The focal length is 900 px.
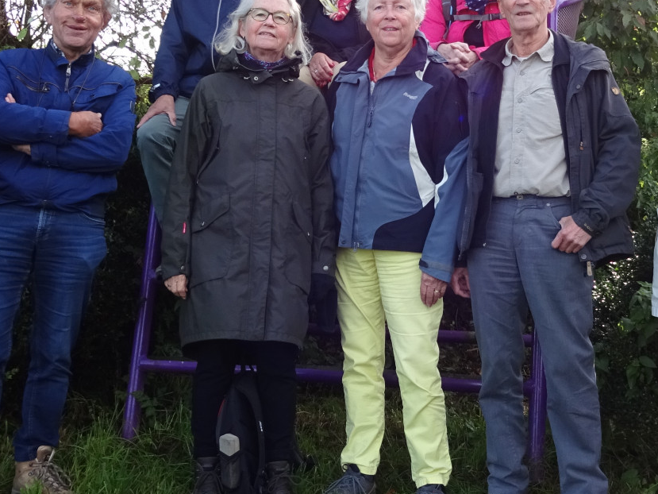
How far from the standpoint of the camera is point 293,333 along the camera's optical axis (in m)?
3.24

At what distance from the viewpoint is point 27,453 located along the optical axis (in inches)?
136

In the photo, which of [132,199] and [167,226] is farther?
[132,199]

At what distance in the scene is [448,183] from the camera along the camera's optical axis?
3.24 m

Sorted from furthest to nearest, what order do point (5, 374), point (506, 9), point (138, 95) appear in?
point (138, 95), point (5, 374), point (506, 9)

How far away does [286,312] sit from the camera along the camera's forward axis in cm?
322

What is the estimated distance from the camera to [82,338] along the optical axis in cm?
421

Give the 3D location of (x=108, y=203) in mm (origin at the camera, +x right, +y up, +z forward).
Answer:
(-1030, 208, 4271)

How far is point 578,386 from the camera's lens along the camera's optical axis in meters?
3.16

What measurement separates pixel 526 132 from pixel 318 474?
1.58 metres

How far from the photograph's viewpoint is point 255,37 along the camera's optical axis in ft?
10.8

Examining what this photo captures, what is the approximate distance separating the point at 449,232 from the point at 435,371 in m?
0.52

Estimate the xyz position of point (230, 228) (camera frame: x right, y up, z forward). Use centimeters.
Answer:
(-35, 7, 323)

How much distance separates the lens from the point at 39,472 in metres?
3.43

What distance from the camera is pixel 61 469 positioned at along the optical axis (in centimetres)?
353

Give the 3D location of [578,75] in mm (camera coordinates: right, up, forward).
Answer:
(859, 589, 3037)

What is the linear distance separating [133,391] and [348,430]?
3.36ft

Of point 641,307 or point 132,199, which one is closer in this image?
point 641,307

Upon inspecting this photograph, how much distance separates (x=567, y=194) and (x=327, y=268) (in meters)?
0.90

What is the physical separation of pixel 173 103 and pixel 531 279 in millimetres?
1692

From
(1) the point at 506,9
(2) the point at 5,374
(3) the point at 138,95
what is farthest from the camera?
(3) the point at 138,95

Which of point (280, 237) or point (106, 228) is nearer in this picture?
point (280, 237)

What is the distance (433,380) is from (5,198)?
1713 mm
